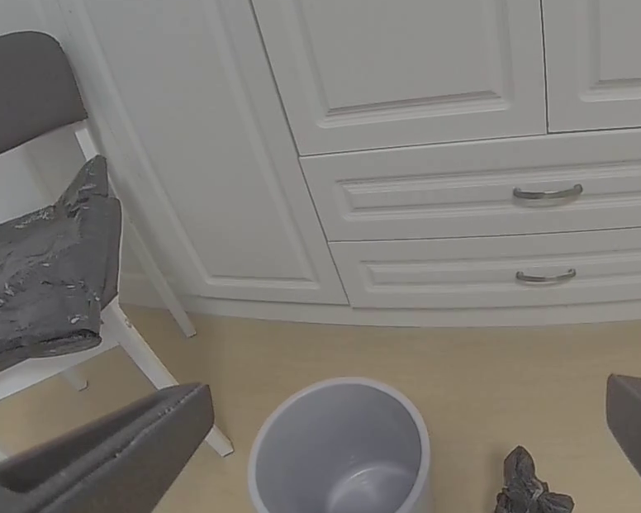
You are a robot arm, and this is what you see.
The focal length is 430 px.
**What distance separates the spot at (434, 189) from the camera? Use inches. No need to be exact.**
26

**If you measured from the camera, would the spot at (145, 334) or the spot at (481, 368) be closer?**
spot at (481, 368)

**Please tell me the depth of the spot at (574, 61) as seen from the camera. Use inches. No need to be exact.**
18

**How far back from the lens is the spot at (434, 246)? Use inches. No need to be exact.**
29

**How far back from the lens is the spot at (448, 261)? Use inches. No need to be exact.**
30

